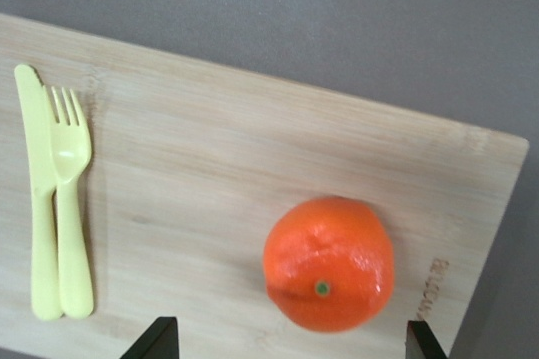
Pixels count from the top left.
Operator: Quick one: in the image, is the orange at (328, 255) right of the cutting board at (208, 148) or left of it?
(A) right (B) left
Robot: A
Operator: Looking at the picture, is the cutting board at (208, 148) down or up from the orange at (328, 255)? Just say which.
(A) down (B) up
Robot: B
